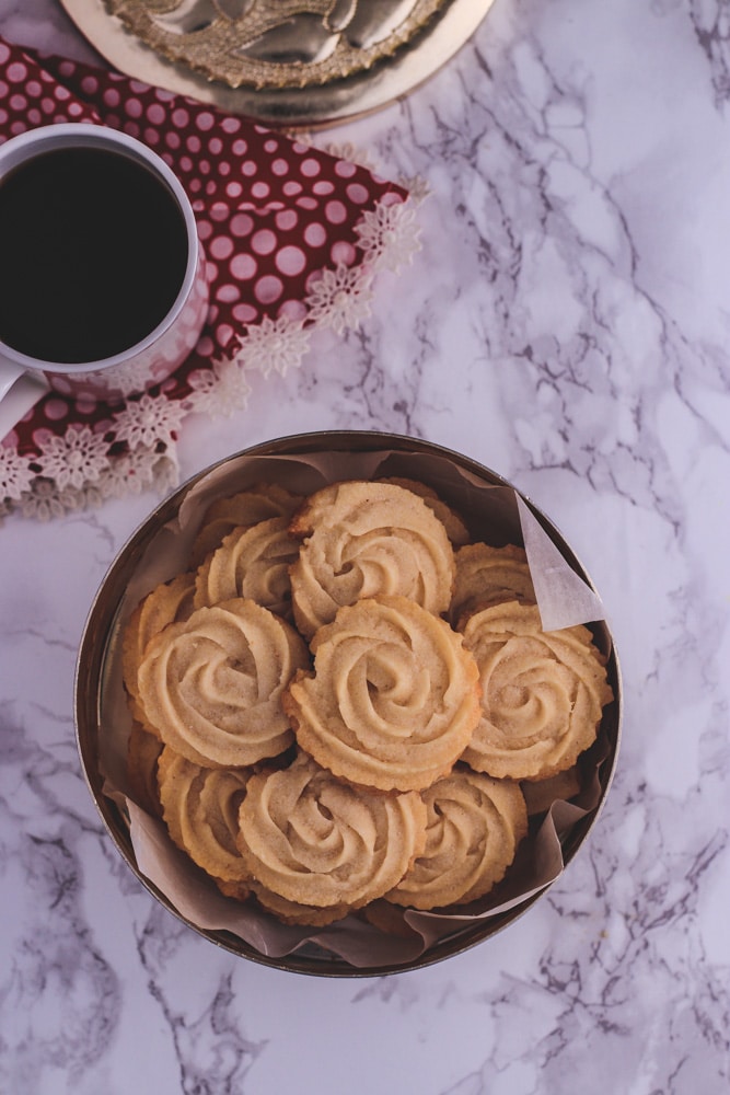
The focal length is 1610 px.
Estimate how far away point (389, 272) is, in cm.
63.7
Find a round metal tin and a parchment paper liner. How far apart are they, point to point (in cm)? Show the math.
Round metal tin: pixel (101, 671), depth ≈ 58.5 cm
Parchment paper liner: pixel (554, 613), depth ≈ 54.8 cm
Difference across the image ≈ 16.2 cm
Depth difference = 58.5 - 54.8 = 3.7 cm
Distance = √(difference across the image² + depth difference²) = √(16.2² + 3.7²) = 16.6 cm
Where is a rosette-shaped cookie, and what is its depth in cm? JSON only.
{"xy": [386, 695], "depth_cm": 54.5}
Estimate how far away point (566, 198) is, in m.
0.650
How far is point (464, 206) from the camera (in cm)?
64.6
